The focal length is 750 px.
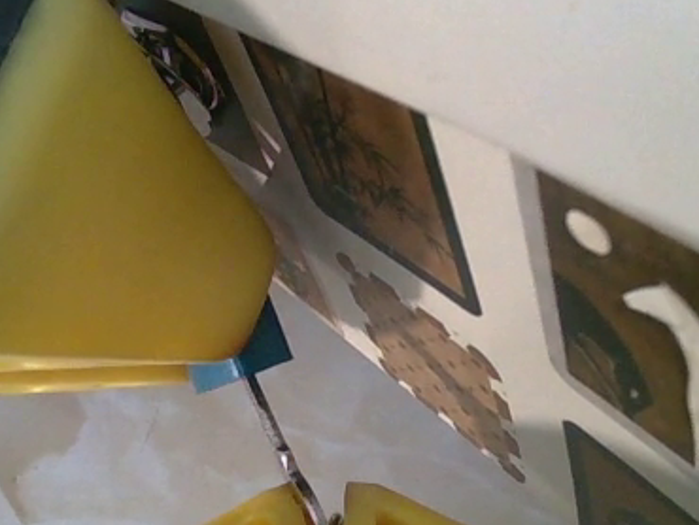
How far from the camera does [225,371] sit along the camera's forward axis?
3.38 inches

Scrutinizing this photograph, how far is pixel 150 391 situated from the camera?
0.158 metres

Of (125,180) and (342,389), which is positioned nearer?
(125,180)

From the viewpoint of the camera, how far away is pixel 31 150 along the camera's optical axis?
59 mm

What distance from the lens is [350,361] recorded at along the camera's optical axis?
0.154m

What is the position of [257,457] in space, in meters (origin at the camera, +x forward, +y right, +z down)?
(0.146, -0.018, 0.038)

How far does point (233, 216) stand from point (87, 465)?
0.096 m

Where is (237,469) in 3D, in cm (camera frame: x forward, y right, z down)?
(14.6, -2.2, 4.1)

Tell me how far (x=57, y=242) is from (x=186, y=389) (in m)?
0.102

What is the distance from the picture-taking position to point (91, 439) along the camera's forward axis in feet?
0.507

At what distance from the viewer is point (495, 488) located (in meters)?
0.136

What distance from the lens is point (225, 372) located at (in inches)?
3.39

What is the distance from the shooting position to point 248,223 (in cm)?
8.2

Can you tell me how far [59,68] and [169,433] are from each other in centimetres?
10.6

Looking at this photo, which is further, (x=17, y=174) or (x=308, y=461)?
(x=308, y=461)

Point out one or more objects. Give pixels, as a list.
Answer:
- thin key (276, 442)

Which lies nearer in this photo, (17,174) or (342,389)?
(17,174)
